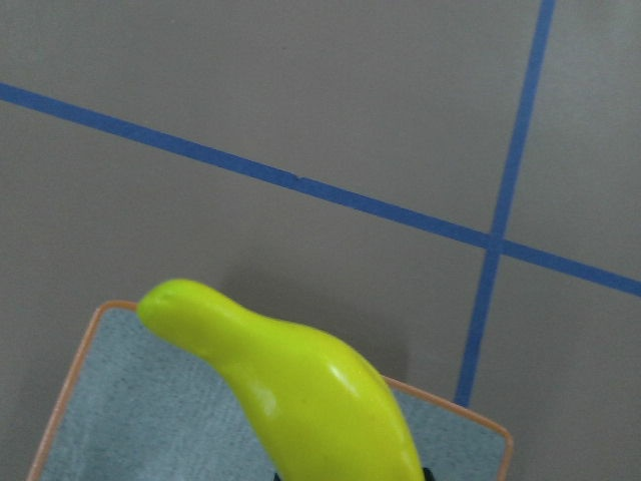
Taking depth into account, the surface at (403, 169) and the surface at (65, 90) are 8.5 inches apart.
From where the picture was taken, the surface at (82, 137) is about 11.1 inches away.
The camera's distance to the surface at (65, 90) comes out to 11.2 inches.
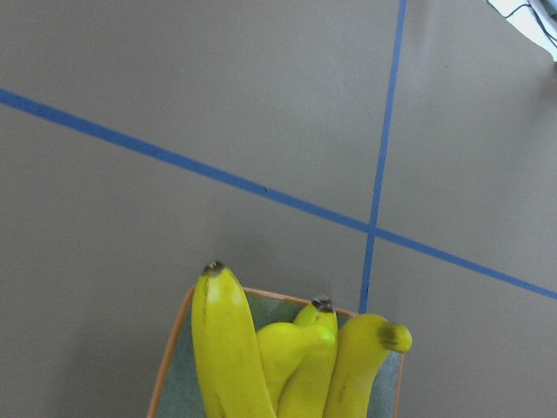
Taking depth into account, the surface at (86, 330) and the surface at (275, 34) are 12.4 inches apart.
From where the picture was taken, the surface at (189, 53) is about 13.9 inches away.
The camera's distance to the surface at (84, 256) comes out to 11.6 inches.
